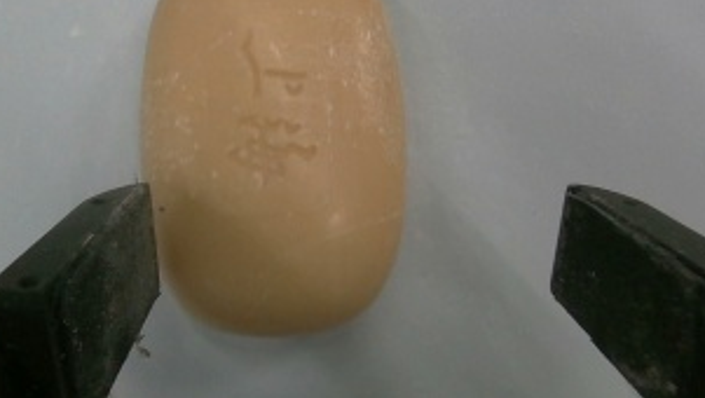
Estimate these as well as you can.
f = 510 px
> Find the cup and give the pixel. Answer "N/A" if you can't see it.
N/A
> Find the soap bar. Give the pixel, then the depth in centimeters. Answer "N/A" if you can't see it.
(277, 125), 10.2 centimeters
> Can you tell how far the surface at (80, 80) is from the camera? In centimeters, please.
12.4 centimeters.
